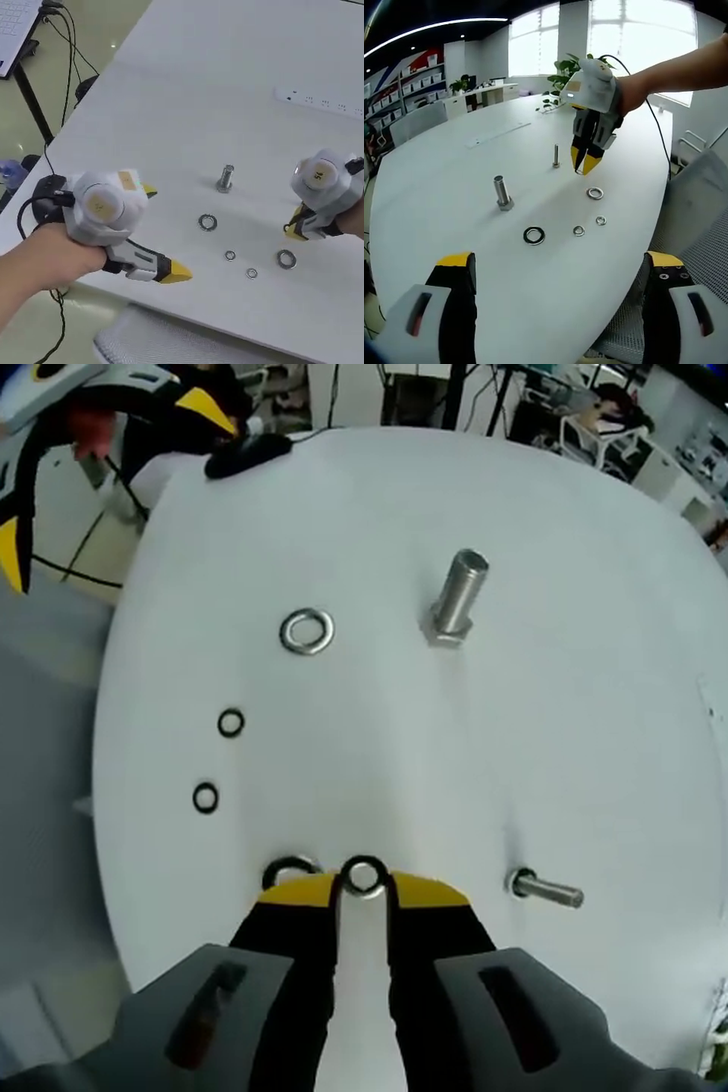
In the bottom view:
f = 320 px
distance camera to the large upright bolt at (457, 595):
15.7cm
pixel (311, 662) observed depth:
19.2cm
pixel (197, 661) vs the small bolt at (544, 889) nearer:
the small bolt at (544, 889)
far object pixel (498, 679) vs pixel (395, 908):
pixel (498, 679)
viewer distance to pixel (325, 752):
17.7cm
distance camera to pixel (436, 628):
18.9cm
